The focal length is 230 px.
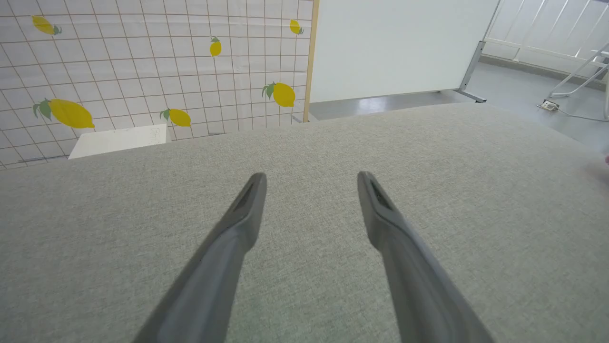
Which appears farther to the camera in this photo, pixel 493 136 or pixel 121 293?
pixel 493 136

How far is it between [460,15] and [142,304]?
1564 millimetres

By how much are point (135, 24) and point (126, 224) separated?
0.590m

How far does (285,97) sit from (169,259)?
0.723 meters

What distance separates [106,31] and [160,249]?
2.070 ft

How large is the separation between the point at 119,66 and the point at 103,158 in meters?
0.487

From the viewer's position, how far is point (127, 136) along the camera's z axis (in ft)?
2.067

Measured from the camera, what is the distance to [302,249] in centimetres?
15.3

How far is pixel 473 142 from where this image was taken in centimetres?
30.5

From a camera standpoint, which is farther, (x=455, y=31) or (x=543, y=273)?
(x=455, y=31)

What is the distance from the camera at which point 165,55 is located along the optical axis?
59.2 cm

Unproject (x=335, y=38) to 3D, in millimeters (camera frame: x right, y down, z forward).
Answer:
(132, -506, 941)

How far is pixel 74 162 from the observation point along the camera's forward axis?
0.723 ft

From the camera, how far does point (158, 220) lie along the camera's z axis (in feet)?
0.534

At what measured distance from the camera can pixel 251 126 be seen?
810 mm

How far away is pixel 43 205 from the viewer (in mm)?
167

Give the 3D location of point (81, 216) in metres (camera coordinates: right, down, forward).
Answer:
(-0.161, 0.039, 0.161)

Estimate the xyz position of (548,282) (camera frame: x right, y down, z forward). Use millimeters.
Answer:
(170, 83, 149)

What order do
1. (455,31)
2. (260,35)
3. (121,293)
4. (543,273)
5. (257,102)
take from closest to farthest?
1. (121,293)
2. (543,273)
3. (260,35)
4. (257,102)
5. (455,31)

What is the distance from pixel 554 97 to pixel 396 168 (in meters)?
2.710

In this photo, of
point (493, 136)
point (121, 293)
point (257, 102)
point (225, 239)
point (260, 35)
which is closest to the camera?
point (225, 239)

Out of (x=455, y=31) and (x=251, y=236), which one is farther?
(x=455, y=31)

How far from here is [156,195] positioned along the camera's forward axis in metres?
0.184
